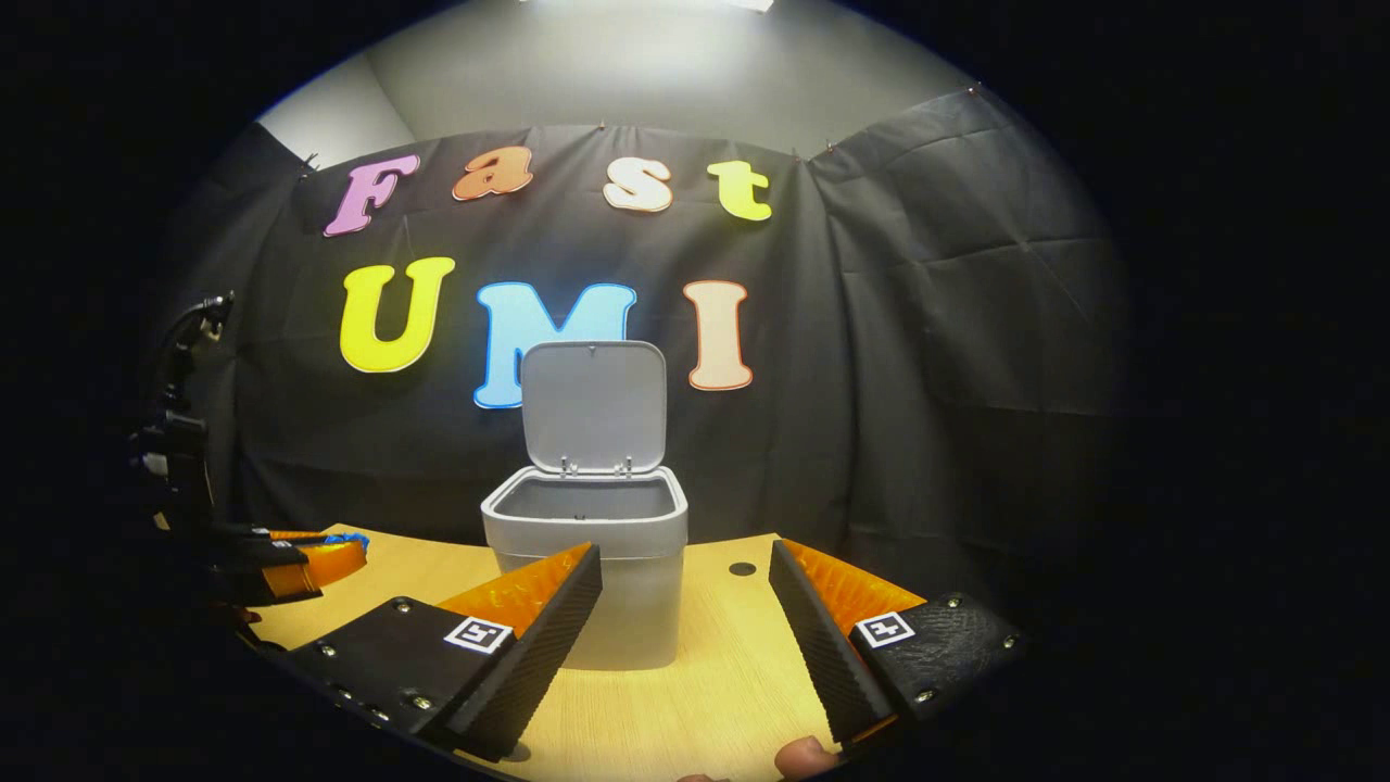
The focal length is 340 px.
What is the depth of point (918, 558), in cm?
67.8
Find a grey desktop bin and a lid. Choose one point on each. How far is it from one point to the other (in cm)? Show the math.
Grey desktop bin: at (595, 492), depth: about 46.4 cm
Lid: at (591, 381), depth: about 44.6 cm
Gap in the image plane: about 17.8 cm
Depth gap = 46.4 - 44.6 = 1.8 cm
Distance = sqrt(gap in the image plane^2 + depth gap^2) = sqrt(17.8^2 + 1.8^2) = 17.9 cm
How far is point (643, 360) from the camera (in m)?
0.461
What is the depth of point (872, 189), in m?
0.754
